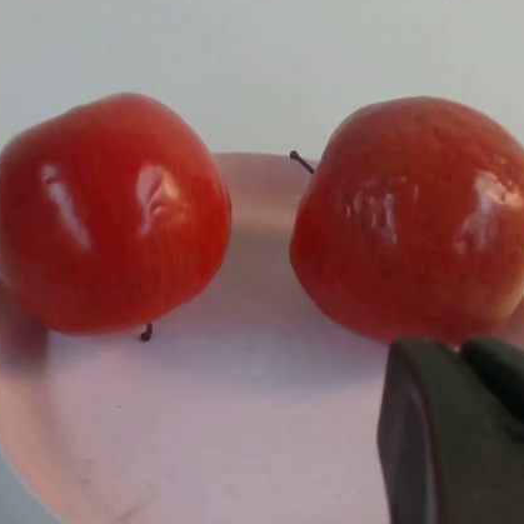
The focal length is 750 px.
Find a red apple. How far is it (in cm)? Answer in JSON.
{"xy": [424, 220], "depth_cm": 19.6}
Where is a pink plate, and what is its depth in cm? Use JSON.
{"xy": [238, 418], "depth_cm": 24.6}
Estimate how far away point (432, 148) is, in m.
0.198
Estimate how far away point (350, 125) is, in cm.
21.9
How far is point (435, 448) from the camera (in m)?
0.080
